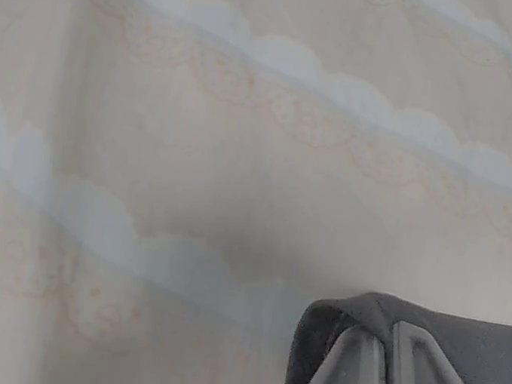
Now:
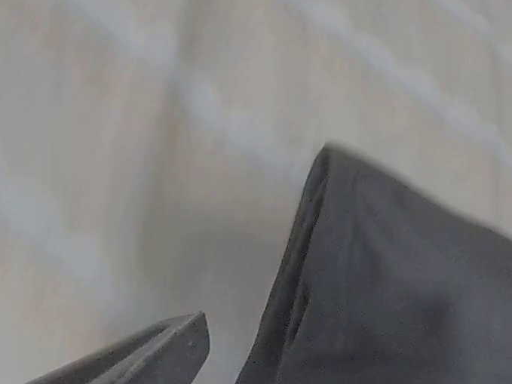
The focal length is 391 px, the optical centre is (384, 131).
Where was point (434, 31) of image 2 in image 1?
[436, 51]
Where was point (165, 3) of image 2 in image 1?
[39, 87]
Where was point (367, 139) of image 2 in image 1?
[367, 235]
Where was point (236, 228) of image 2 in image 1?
out of view
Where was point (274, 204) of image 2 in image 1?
[240, 374]
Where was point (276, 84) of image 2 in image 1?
[217, 182]
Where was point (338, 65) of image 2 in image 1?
[309, 129]
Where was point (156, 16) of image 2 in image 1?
[28, 110]
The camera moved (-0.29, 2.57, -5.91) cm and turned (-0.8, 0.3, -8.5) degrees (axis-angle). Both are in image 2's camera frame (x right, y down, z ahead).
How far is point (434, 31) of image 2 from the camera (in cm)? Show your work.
Match in image 1: (436, 51)
Lens distortion: small
Corrected for the turn = (436, 51) rotated by (0.8, -0.3, 8.5) degrees = (446, 54)
Disparity in y = 54 − 31 = 23 px
Pixels from centre = 54 − 131 = -77 px
Depth = (focal length × move down − pixels from centre × move ahead) / disparity = (391 × 2.57 − (-77) × (-5.91)) / 23 = (1004.87 − 455.07) / 23 = 549.8 / 23 = 23.9 cm
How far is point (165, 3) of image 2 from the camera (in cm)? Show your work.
Match in image 1: (39, 87)
Lens distortion: too large to triangulate
Depth by eye ≈ 14.6 cm
